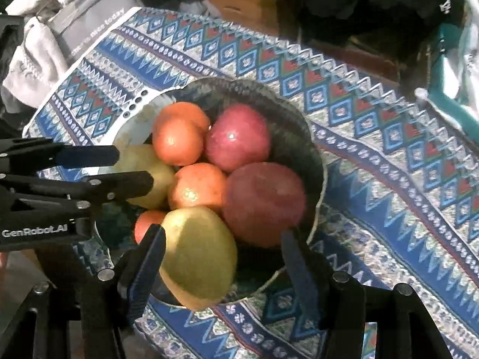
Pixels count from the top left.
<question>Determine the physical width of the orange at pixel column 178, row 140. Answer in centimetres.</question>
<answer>5.4</answer>
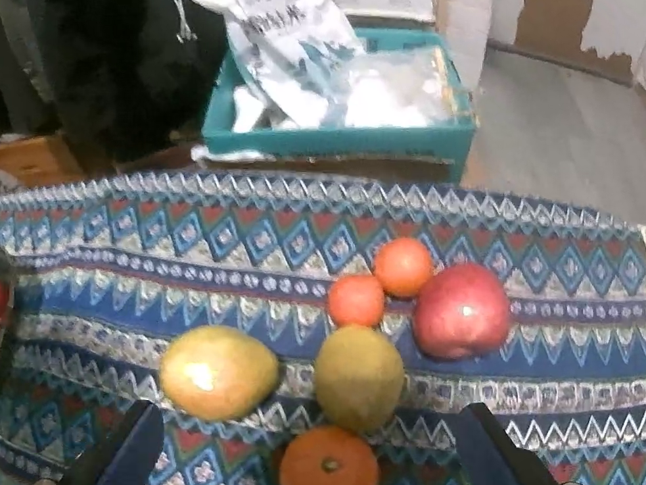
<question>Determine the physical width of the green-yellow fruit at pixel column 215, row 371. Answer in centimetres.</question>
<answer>7.3</answer>
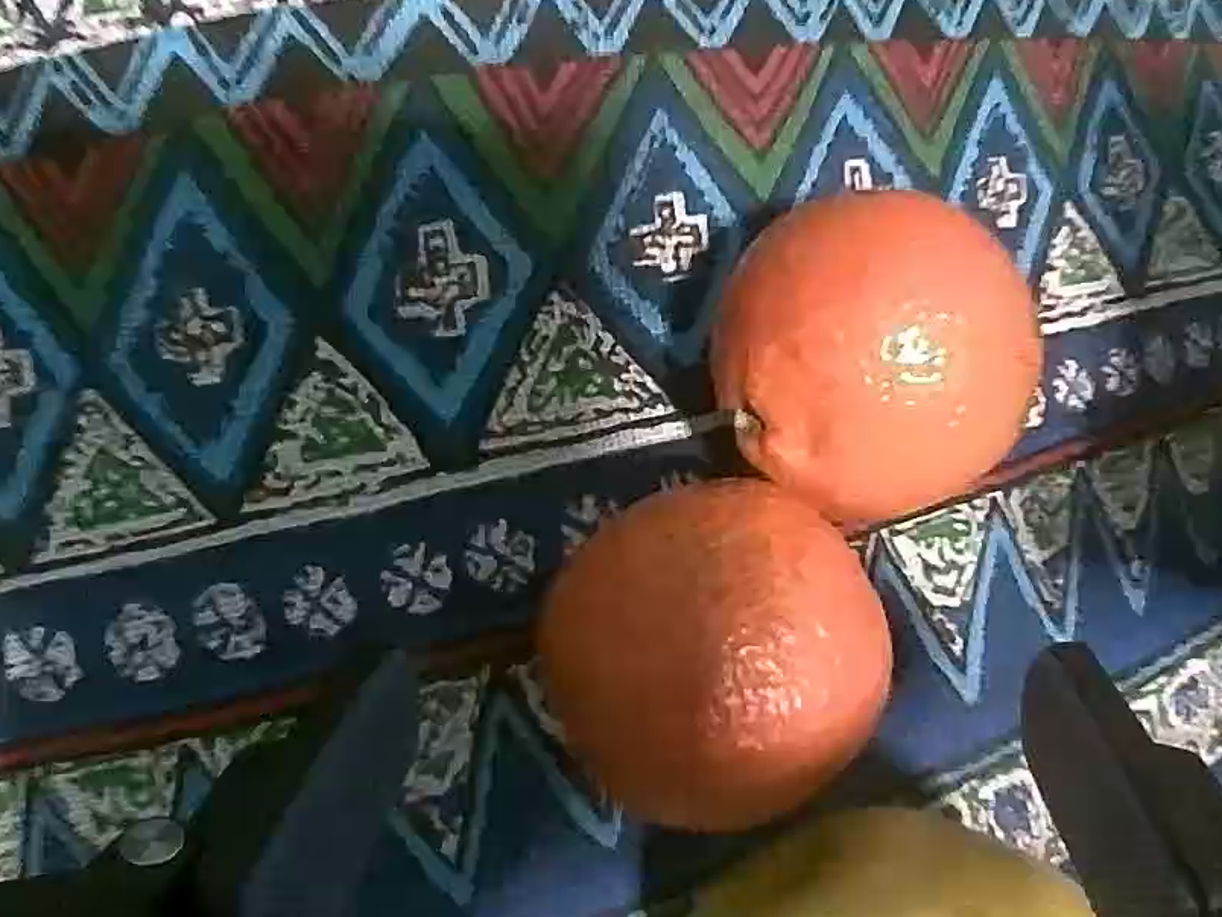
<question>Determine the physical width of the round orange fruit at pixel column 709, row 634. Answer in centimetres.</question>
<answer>4.2</answer>
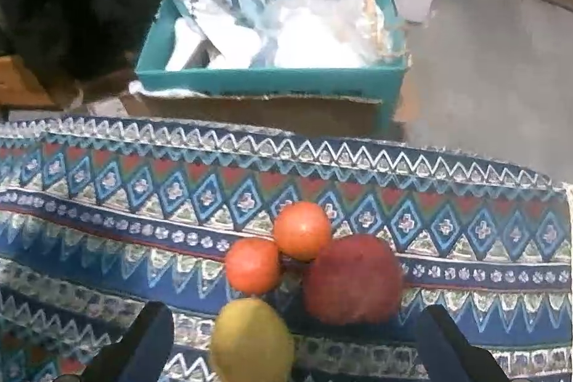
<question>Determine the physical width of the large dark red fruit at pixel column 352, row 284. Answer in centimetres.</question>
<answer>6.9</answer>
